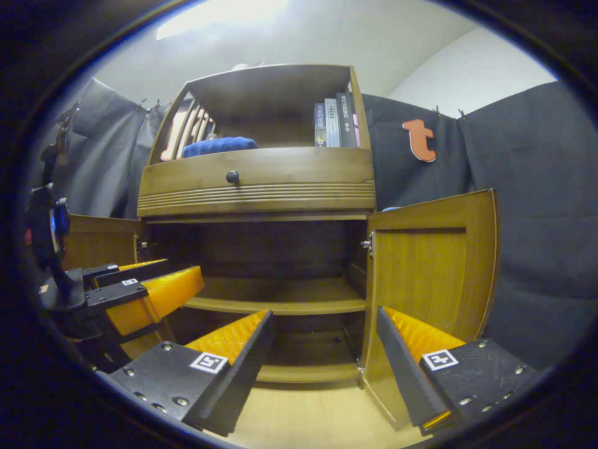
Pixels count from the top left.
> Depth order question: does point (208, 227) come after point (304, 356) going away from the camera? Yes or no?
yes
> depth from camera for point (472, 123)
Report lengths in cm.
71.3 cm
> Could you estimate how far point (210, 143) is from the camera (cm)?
43.1 cm
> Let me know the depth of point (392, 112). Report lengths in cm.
87.6 cm
